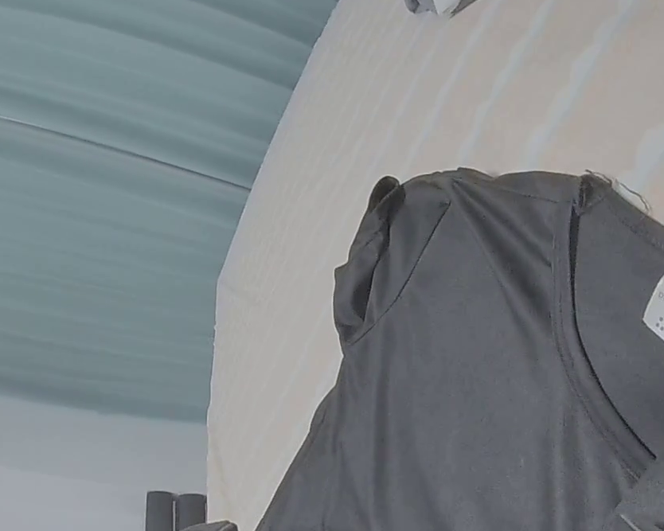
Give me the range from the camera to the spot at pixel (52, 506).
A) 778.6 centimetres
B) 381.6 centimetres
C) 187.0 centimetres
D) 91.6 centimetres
C) 187.0 centimetres
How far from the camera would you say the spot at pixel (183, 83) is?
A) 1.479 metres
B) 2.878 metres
A) 1.479 metres
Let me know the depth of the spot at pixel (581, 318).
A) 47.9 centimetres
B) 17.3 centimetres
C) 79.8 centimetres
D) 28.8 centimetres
B) 17.3 centimetres
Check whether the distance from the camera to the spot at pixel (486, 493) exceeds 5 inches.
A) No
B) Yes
B) Yes
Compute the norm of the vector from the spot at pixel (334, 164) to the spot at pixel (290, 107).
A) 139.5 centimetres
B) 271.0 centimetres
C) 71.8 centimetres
C) 71.8 centimetres
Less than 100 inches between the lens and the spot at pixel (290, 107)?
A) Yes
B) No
A) Yes
